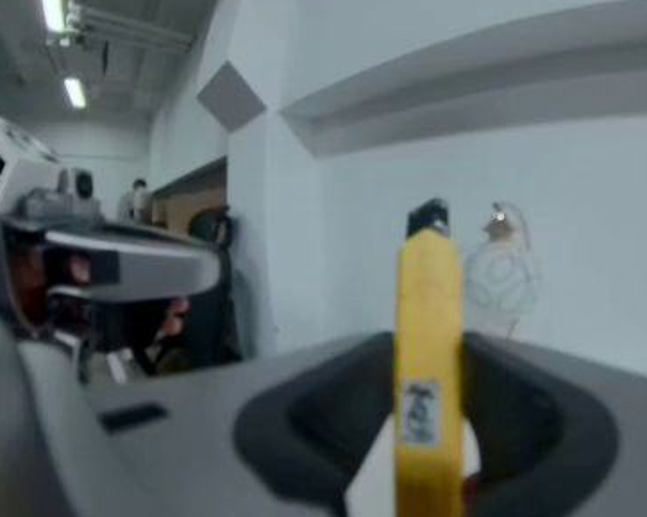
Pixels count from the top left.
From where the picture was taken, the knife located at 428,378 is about 108 millimetres away.
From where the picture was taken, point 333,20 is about 568 millimetres away.
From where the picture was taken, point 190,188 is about 2505 millimetres away.
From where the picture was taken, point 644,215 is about 237 millimetres away.
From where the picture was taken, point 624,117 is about 222 millimetres away.
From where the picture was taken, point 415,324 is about 114 millimetres away.
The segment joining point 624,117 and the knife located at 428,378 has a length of 555 millimetres.
